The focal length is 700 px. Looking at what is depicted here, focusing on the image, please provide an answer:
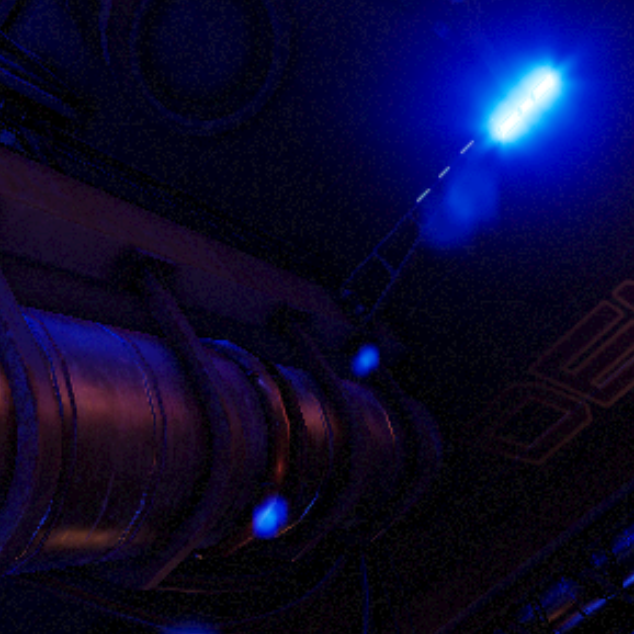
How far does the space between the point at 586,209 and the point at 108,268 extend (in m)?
5.88

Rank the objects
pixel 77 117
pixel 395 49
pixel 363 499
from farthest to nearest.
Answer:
pixel 77 117 → pixel 395 49 → pixel 363 499

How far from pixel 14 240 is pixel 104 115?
11.0m

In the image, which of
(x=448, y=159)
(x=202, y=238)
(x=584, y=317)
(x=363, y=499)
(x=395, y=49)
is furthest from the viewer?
(x=395, y=49)

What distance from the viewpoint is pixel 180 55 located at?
10593 millimetres

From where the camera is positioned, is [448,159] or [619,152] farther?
[448,159]

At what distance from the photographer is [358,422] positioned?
6.41 m

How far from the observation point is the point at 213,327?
6.69 m

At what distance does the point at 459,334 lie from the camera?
9164 mm

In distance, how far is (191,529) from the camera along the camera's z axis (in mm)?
4712

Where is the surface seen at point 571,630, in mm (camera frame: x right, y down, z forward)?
(4348, 5372, 11218)

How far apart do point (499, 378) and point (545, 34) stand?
4414 mm

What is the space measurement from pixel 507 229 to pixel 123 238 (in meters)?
5.50

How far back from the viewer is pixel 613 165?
861 centimetres

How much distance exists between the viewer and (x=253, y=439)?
17.5 ft

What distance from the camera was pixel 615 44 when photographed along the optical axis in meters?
9.00

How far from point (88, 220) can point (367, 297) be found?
561 centimetres

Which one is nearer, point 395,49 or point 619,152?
point 619,152

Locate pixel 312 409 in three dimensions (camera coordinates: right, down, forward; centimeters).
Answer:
(-4, 86, 624)

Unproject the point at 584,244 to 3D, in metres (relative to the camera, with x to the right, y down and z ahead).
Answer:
(3.19, -0.79, 8.55)

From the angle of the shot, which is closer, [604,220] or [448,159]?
[604,220]

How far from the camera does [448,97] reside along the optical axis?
10.2m

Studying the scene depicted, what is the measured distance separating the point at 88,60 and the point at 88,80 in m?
0.45
